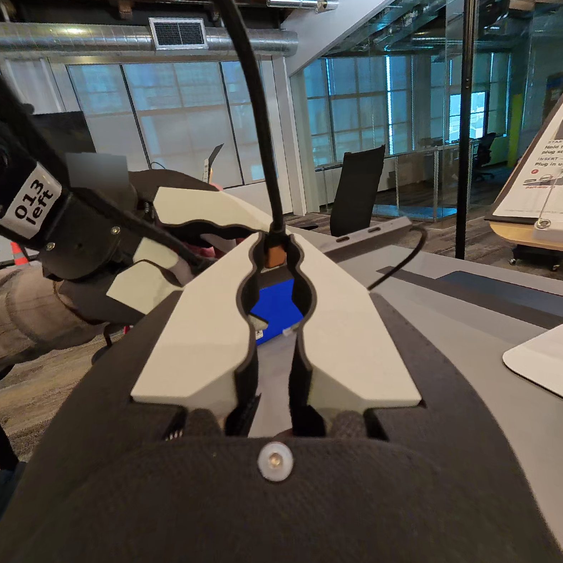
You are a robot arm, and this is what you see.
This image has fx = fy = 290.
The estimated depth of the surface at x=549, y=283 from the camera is 54 cm.
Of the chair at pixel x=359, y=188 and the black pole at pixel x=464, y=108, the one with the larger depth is the black pole.
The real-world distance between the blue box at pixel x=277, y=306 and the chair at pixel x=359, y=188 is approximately 104 cm.
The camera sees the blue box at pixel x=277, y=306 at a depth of 49 cm.
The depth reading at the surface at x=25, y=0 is 306 cm.
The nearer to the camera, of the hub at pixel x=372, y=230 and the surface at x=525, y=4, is the hub at pixel x=372, y=230.
